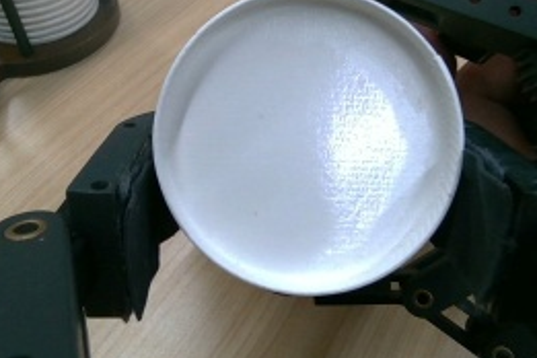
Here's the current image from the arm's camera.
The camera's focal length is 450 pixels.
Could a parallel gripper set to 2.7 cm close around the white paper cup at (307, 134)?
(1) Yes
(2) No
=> (2) No
